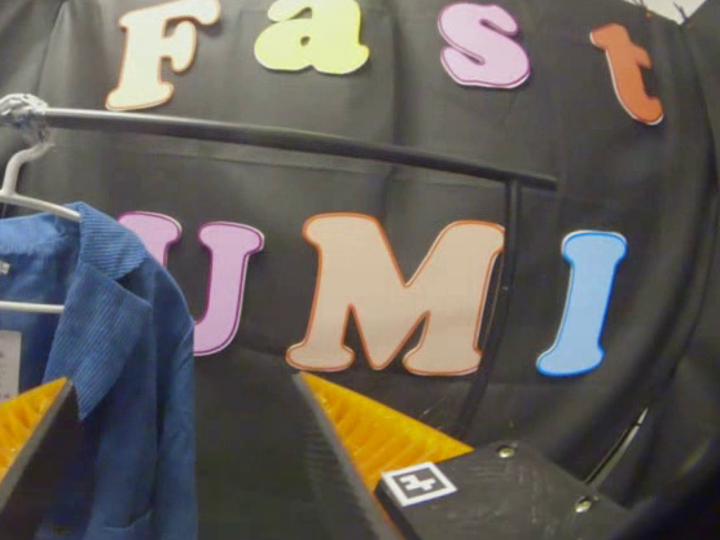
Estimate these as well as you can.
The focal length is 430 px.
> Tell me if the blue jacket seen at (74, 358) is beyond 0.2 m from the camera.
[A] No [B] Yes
B
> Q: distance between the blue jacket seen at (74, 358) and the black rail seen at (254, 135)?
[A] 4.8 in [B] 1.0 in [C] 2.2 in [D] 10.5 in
D
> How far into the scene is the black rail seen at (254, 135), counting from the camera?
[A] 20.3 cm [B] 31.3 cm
B
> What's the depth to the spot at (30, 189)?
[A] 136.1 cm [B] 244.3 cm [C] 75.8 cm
C
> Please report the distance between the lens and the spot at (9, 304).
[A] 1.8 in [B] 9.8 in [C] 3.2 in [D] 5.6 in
B
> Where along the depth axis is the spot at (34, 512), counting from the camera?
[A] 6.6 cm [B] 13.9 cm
A
